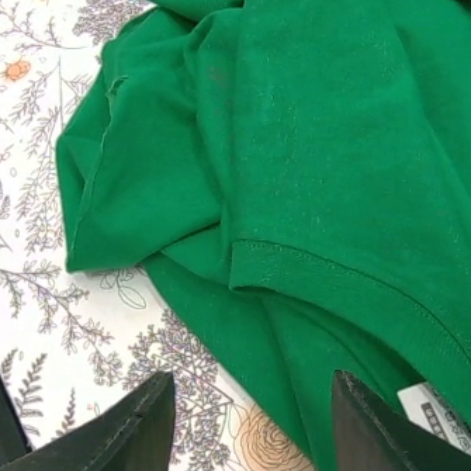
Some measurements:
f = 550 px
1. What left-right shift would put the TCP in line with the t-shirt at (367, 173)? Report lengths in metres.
0.045 to the right
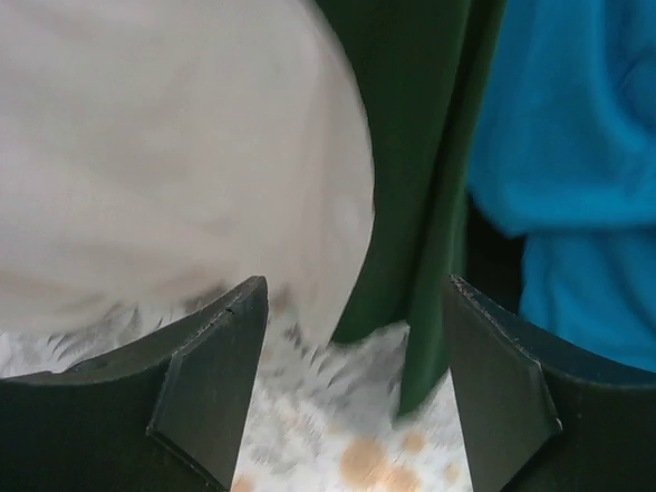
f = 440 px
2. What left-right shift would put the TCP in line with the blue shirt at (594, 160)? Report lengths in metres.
0.158 to the right
